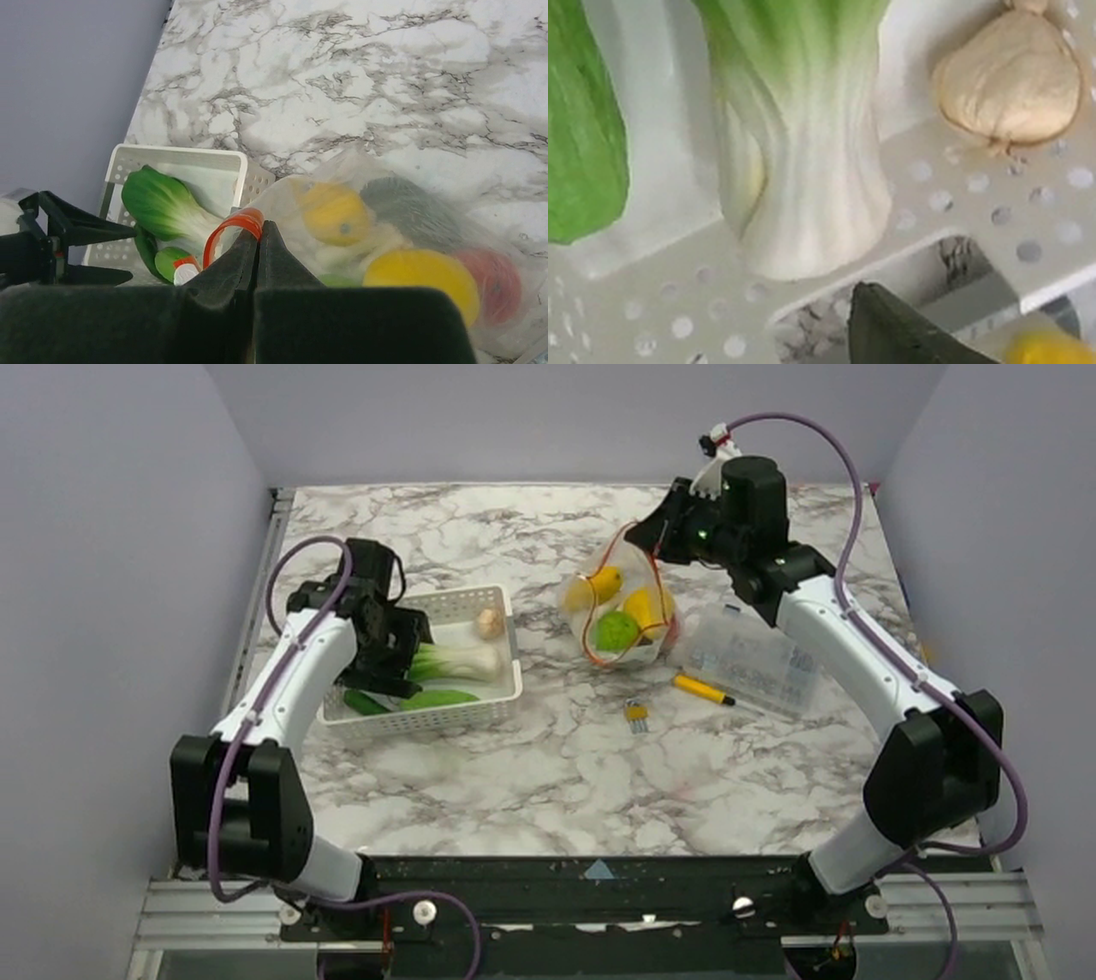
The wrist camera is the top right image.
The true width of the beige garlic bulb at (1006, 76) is 4.5 centimetres.
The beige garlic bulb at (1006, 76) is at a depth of 25.5 centimetres.
